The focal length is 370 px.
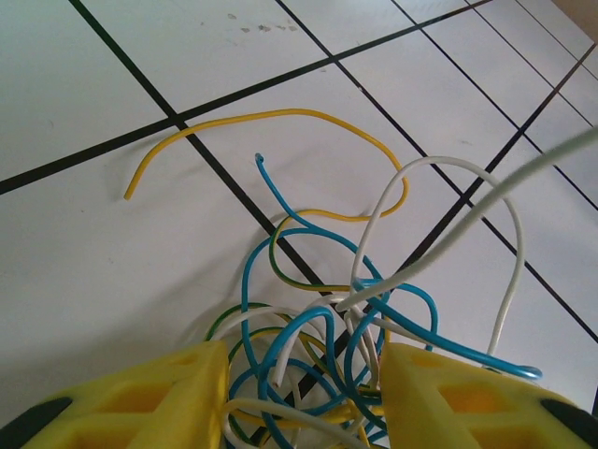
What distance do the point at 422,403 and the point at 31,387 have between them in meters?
0.088

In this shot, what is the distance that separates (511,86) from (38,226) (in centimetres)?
30.5

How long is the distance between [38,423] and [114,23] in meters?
0.147

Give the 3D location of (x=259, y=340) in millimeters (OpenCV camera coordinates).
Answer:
(-12, 35, 113)

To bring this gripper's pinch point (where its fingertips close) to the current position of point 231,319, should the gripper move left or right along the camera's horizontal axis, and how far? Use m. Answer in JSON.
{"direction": "left", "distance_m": 0.021}

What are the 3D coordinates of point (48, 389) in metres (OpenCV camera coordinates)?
(-0.060, 0.039, 0.088)

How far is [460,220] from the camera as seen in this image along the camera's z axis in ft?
0.581

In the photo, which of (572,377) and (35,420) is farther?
(572,377)

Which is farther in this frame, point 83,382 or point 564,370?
point 564,370

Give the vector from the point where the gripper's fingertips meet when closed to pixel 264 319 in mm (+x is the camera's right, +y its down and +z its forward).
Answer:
(-12, -5, 23)

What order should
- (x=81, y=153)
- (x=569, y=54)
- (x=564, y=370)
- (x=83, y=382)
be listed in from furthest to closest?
(x=569, y=54)
(x=564, y=370)
(x=81, y=153)
(x=83, y=382)

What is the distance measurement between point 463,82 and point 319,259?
184mm

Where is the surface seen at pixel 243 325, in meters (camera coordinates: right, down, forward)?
(-0.016, 0.029, 0.109)

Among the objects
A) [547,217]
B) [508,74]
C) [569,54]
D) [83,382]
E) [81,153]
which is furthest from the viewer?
[569,54]

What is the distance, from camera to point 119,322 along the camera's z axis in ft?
0.328

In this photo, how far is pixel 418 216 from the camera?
6.56 inches

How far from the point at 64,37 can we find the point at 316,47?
11.6 centimetres

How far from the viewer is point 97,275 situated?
103 mm

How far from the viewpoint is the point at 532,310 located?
0.169 m

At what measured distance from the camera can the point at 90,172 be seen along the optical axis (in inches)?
4.55

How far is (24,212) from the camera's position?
103mm

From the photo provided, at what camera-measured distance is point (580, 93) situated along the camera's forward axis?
0.324 metres

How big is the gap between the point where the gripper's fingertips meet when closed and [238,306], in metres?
0.030

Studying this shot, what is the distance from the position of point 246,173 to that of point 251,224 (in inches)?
0.85

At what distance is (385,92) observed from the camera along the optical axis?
0.201 m

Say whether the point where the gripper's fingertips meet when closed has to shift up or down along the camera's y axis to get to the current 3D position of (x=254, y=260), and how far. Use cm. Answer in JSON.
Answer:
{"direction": "up", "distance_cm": 2.3}
